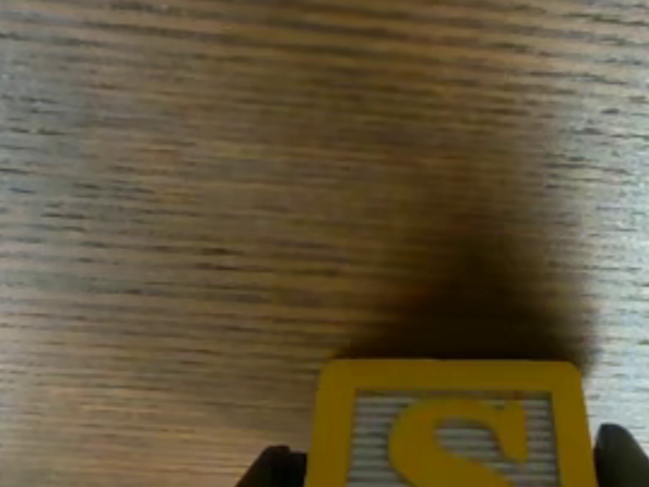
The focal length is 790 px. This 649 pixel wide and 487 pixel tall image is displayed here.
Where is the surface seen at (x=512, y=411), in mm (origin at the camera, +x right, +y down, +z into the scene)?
(21, 18, 84)

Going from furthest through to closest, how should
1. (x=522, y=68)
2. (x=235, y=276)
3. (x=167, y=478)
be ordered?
(x=167, y=478) → (x=235, y=276) → (x=522, y=68)

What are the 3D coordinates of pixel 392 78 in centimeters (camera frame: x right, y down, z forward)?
(0.6, -1.4, 6.6)

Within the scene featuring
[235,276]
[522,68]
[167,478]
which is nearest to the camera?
[522,68]

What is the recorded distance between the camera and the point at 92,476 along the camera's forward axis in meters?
0.12

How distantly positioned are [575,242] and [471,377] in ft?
0.07

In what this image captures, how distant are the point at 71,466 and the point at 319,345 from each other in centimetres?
4.4

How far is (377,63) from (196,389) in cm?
5.1

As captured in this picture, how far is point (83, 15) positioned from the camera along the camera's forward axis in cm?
6.4

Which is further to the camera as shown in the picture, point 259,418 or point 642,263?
point 259,418

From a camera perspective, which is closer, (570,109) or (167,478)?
(570,109)

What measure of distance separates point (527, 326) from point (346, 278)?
2.2 centimetres

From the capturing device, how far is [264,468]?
86mm

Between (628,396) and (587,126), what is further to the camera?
(628,396)

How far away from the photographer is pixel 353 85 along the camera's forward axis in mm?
67

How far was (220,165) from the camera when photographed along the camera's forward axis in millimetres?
74

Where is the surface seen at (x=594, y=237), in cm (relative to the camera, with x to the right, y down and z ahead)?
(2.7, -0.1, 7.7)

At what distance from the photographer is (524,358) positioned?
9.1cm

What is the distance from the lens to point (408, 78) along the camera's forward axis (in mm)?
66

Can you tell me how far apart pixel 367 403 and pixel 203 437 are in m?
0.03

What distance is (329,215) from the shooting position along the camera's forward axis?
7.7 centimetres

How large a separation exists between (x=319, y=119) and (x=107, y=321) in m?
0.04

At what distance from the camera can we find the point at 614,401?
0.314ft
